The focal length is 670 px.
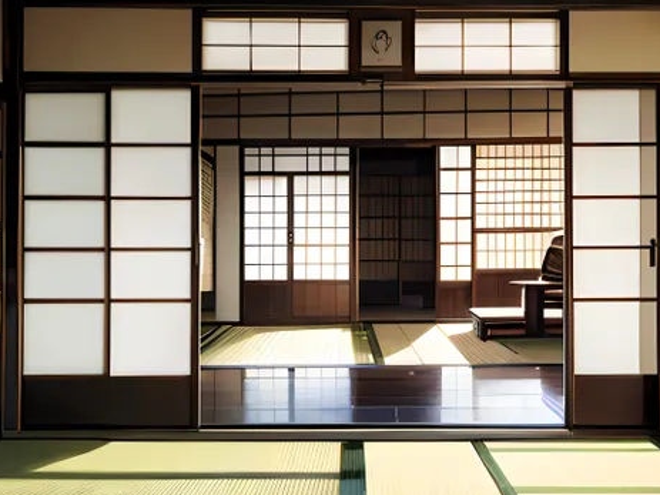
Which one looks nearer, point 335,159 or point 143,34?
point 143,34

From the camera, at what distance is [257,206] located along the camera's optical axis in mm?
8275

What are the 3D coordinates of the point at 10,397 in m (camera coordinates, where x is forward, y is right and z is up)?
(3.81, -1.74, -0.82)

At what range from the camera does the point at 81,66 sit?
3.81 m

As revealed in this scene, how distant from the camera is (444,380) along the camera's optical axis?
4873mm

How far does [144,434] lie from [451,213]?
17.7 ft

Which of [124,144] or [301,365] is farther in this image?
[301,365]

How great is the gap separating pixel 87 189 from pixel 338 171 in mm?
4611

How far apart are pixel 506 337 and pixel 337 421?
3.38m

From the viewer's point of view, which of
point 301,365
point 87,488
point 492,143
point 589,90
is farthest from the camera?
point 492,143

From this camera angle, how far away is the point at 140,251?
152 inches

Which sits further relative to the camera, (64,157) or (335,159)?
(335,159)

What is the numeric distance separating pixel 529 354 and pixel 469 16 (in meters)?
3.20

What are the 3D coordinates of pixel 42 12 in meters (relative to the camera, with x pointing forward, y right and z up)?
(3.83, -1.60, 1.32)

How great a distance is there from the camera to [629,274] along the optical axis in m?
3.67

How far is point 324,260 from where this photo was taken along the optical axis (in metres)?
8.20

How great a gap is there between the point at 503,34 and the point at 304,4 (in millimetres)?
1150

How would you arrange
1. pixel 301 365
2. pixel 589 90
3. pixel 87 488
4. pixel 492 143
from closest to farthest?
pixel 87 488 → pixel 589 90 → pixel 301 365 → pixel 492 143

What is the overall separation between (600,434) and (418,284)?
677cm

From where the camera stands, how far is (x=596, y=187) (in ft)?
12.1

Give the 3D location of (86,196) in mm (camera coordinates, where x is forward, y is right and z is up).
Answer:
(3863, -1365, 290)

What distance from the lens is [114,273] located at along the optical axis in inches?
152

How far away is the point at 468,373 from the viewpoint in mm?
5114
